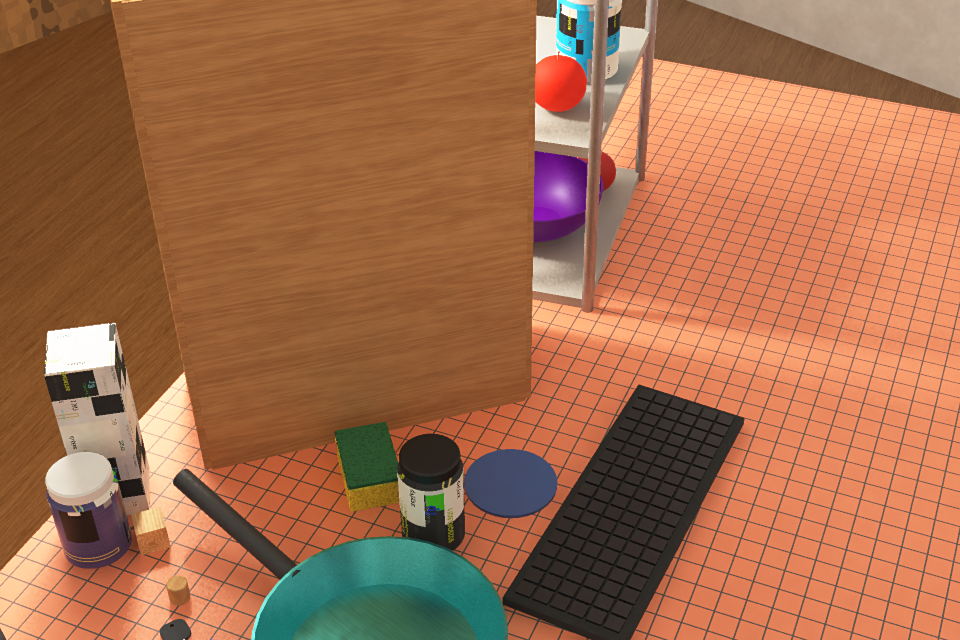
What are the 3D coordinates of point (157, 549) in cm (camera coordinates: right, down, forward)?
(-33.6, 23.9, 137.5)

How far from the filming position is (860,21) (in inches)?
155.45

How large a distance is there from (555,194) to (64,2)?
2899 millimetres

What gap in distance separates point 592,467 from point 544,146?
38.7 cm

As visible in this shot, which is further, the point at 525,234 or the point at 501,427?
the point at 501,427

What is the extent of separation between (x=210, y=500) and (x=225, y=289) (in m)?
0.215

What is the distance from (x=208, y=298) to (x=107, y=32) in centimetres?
318.5

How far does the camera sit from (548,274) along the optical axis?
1.723 m

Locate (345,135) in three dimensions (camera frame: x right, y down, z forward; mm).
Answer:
(-129, -177, 1266)

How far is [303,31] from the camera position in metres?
1.189

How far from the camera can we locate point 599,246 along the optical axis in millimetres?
1771

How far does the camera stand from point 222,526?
1.332 meters

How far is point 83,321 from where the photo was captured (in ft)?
10.063

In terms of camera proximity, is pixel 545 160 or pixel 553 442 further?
pixel 545 160

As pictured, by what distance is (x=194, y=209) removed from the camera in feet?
4.149

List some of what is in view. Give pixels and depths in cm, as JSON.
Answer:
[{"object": "jar", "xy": [432, 490], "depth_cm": 130.0}, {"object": "keyboard", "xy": [625, 517], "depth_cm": 138.2}]

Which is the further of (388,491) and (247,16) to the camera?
(388,491)

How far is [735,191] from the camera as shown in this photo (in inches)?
74.75
